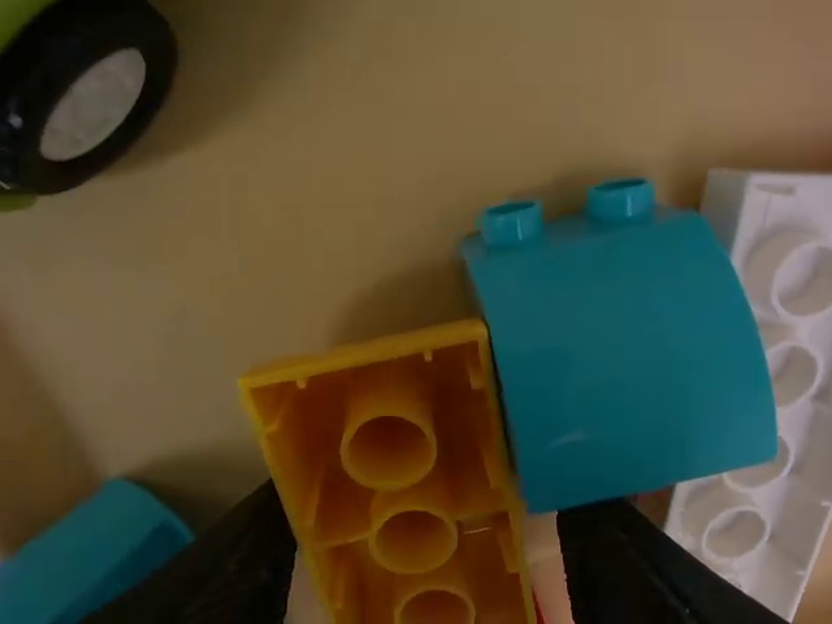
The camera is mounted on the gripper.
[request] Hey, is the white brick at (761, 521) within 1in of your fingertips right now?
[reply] No
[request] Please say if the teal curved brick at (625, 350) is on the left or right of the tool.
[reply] Right
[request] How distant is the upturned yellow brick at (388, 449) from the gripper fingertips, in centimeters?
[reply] 2.7cm
